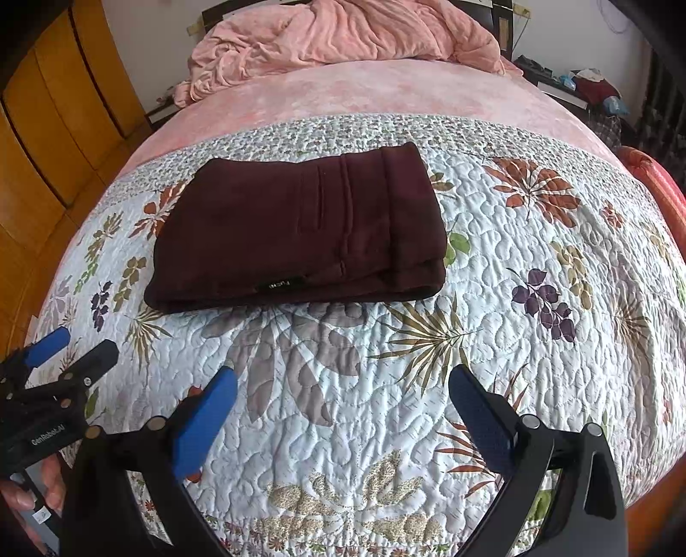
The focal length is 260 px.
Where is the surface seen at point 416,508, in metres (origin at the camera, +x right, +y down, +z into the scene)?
(0.058, 0.167, 0.147)

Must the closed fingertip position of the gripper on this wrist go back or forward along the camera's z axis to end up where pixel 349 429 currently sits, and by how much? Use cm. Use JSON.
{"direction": "forward", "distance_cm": 6.0}

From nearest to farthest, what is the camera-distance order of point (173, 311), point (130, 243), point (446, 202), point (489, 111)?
point (173, 311)
point (446, 202)
point (130, 243)
point (489, 111)

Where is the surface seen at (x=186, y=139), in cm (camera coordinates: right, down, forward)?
(-42.2, -41.4, 53.8)

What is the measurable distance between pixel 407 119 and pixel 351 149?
167 mm

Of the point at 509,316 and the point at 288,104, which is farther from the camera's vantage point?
the point at 288,104

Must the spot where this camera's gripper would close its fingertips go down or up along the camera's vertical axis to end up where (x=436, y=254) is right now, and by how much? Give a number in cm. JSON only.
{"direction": "up", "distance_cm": 6.2}

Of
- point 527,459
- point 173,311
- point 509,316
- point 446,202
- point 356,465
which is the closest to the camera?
point 527,459

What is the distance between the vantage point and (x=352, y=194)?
23.0cm

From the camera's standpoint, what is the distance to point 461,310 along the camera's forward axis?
223mm

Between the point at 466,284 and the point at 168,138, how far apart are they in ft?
2.990

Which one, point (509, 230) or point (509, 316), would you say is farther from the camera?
point (509, 230)

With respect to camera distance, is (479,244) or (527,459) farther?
(479,244)

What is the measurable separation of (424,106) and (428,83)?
231mm

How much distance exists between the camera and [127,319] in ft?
0.868

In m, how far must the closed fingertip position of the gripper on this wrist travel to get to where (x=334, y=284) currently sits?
0.073

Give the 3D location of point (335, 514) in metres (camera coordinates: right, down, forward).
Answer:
(-0.005, 0.172, 0.151)

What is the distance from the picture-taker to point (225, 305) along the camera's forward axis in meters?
0.237

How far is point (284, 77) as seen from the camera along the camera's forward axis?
721 mm

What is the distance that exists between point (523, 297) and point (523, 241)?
78mm

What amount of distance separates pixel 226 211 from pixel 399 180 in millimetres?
172

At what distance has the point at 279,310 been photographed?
9.76 inches

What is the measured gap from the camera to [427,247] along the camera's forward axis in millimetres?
172

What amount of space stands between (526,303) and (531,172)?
24.1cm

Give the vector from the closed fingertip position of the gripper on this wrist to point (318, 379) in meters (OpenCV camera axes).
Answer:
(-0.020, 0.036, 0.083)

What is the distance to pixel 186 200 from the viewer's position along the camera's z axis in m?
0.264

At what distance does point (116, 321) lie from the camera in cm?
26.6
